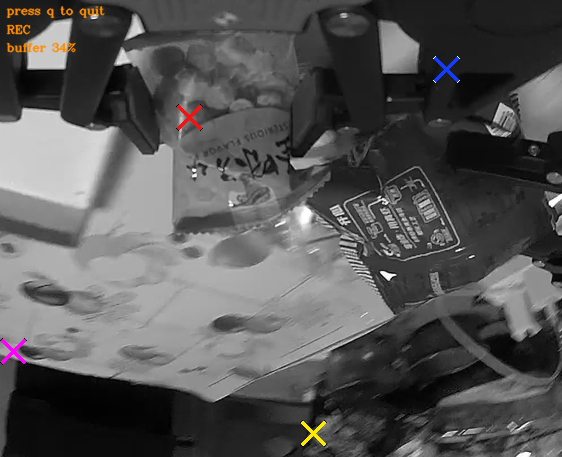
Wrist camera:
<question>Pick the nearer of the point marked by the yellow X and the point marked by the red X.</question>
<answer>the point marked by the red X</answer>
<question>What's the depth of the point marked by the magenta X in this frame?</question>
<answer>54.4 centimetres</answer>
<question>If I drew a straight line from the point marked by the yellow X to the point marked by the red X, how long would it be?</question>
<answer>66.0 centimetres</answer>
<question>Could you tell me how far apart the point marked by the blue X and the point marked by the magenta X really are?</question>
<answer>69.2 centimetres</answer>
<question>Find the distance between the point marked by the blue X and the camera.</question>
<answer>6.8 centimetres</answer>
